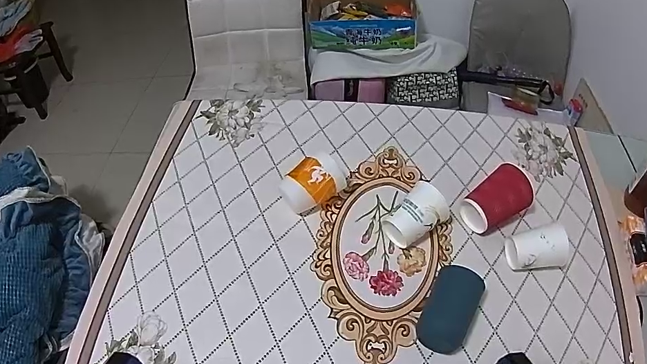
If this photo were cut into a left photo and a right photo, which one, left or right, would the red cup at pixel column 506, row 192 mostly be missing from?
Left.
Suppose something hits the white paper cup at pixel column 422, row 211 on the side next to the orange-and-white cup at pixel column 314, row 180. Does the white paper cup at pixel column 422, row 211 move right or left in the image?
Right.
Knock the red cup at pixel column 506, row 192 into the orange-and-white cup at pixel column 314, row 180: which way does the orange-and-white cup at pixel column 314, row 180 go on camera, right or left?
Left.
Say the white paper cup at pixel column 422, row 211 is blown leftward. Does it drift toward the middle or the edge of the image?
The middle.
